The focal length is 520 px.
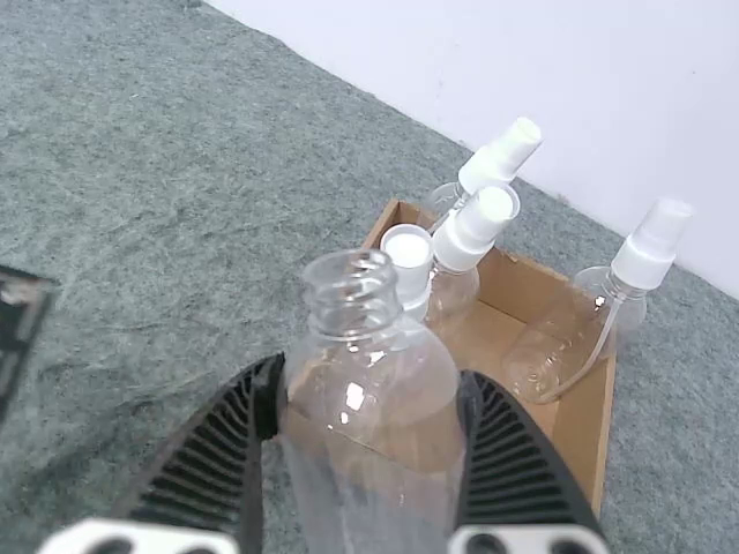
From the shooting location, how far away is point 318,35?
18.01 inches

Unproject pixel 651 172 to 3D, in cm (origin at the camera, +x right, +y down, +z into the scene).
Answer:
(20.2, -7.9, 39.0)

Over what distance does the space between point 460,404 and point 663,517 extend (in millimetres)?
237

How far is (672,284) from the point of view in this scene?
1.318 ft

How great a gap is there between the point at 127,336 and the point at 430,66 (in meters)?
0.310

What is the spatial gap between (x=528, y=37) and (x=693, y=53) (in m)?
0.109

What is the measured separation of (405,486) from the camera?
0.414ft

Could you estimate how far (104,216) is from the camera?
314mm

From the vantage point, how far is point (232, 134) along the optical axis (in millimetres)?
386

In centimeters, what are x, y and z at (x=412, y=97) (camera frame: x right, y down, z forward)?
(2.8, -15.7, 45.3)

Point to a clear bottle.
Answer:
(363,382)

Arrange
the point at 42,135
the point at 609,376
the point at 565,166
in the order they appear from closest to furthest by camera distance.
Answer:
the point at 609,376
the point at 42,135
the point at 565,166

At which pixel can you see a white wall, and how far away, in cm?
(555, 57), 37.6 cm

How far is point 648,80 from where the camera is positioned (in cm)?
35.2

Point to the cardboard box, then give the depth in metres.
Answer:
[595,426], 0.261 metres

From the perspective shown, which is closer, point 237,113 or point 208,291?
point 208,291

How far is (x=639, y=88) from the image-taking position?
358 millimetres

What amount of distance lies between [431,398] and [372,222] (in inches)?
9.74

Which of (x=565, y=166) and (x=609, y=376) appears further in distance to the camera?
(x=565, y=166)

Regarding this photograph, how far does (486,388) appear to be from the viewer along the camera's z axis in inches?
4.78
